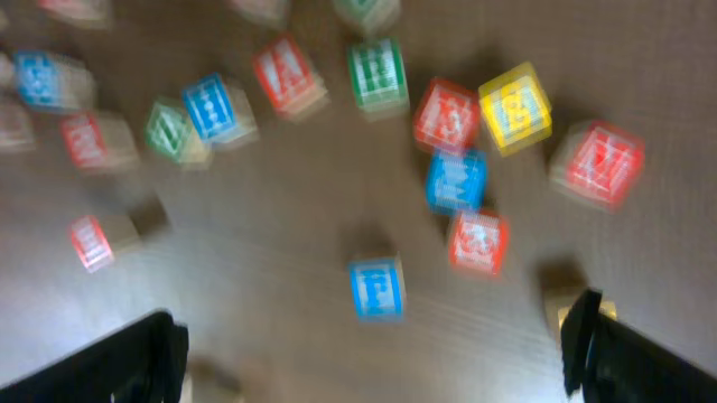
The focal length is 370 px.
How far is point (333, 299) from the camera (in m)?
0.273
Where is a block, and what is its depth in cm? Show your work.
Position in the image: (513, 100)
Opposite edges: (487, 122), (545, 96)
Apparent size = √((545 − 487)² + (122 − 96)²) = 64 px
True size ≈ 3.3 cm
Depth = focal length × true size ÷ apparent size = 370 × 3.3 ÷ 64 = 19.1 cm
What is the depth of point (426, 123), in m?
0.214
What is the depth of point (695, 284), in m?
0.221
